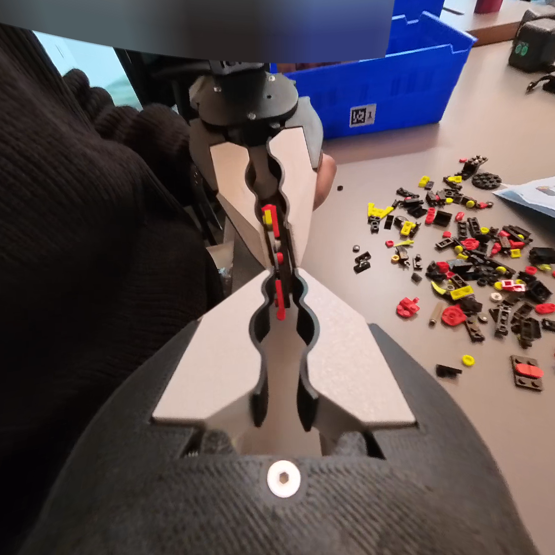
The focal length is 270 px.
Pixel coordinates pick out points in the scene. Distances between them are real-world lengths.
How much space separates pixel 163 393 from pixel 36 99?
210mm

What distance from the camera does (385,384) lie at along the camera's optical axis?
0.07 metres

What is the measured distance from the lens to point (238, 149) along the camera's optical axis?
0.19m

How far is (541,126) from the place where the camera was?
15.84 inches

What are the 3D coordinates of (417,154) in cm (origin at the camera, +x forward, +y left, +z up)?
(40.8, -21.2, 18.3)

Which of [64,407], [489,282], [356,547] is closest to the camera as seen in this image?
[356,547]

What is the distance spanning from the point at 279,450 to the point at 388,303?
0.16 meters

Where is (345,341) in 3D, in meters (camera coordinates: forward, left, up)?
(0.084, -0.022, -0.021)

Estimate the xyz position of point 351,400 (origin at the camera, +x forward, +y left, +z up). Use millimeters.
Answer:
(66, -19, -32)

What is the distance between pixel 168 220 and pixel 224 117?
136 millimetres

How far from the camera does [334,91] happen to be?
41.7 cm

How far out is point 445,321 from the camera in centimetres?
22.6

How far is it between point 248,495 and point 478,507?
0.140ft

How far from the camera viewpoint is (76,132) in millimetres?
213

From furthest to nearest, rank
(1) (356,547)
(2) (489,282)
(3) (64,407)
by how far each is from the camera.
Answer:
1. (2) (489,282)
2. (3) (64,407)
3. (1) (356,547)

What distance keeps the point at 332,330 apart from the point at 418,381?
29mm

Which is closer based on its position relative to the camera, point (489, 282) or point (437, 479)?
point (437, 479)

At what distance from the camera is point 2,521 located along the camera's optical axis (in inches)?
5.18

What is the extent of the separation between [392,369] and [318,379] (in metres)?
0.02

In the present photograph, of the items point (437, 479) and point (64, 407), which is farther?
point (64, 407)

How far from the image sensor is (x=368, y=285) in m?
0.27

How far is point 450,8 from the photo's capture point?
0.82m

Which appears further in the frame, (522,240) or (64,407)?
(522,240)
